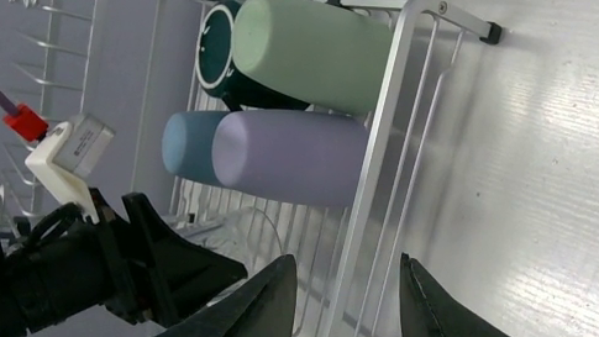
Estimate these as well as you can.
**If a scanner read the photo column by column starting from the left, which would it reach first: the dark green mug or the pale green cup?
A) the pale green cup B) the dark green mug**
B) the dark green mug

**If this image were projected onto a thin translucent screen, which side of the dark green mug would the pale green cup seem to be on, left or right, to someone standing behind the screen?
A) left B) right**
A) left

